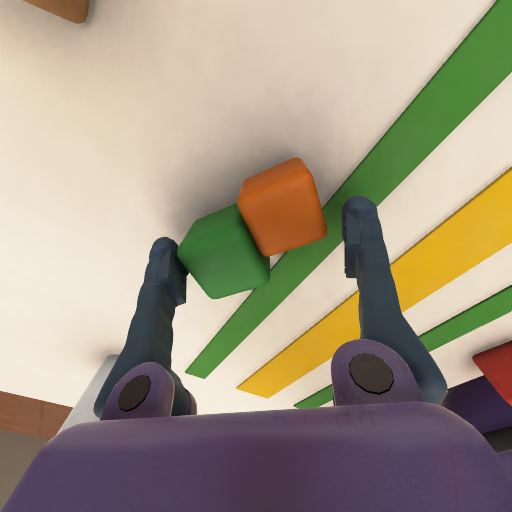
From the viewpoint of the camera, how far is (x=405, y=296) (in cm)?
18.7

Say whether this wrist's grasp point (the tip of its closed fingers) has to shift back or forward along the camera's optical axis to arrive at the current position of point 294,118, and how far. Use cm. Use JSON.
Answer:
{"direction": "back", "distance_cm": 1.8}

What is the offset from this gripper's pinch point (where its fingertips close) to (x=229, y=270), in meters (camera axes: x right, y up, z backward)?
(-0.016, -0.021, 0.012)

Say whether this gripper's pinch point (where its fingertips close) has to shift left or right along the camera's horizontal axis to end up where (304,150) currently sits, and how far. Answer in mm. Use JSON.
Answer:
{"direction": "right", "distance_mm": 28}

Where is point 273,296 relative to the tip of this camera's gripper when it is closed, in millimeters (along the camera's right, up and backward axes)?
(15, -49, -58)

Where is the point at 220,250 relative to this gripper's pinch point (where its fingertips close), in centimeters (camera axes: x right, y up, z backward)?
(-2.0, -0.9, 1.9)

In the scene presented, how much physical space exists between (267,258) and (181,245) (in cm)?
5.4

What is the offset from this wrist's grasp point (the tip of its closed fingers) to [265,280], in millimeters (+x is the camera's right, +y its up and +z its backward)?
(5, -27, 7)

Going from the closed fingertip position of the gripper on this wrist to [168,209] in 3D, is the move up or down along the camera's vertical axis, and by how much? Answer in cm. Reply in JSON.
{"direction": "up", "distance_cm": 2.1}

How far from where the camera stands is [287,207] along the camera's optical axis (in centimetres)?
10.6

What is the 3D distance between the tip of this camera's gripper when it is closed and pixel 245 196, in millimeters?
35

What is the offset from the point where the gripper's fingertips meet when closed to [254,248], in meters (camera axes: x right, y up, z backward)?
(-0.002, -0.008, 0.017)

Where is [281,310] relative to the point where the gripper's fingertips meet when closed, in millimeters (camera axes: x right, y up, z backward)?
(24, -66, -73)

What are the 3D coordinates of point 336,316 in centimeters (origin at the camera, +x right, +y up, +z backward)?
(7.8, -5.9, -20.6)

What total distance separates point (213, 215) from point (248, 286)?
52mm

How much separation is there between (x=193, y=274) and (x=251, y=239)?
0.04m

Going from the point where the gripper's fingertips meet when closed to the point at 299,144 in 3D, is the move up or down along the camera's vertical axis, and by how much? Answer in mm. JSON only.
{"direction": "up", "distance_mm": 53}

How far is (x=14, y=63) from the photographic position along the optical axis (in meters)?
0.11

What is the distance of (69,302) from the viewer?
0.21 meters

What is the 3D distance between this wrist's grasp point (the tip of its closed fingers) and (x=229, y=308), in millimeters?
102
